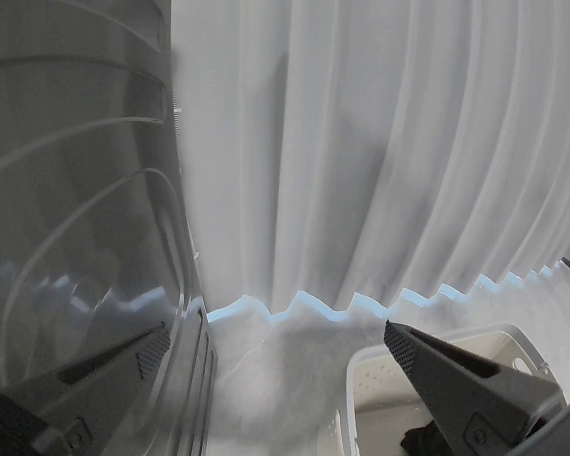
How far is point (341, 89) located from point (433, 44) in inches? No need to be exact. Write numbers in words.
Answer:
ten inches
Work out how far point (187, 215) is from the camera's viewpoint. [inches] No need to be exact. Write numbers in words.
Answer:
twenty inches
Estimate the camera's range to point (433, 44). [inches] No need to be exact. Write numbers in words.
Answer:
fifteen inches
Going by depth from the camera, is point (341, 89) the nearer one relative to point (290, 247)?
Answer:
yes
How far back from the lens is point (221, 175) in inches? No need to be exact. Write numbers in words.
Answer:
twenty inches
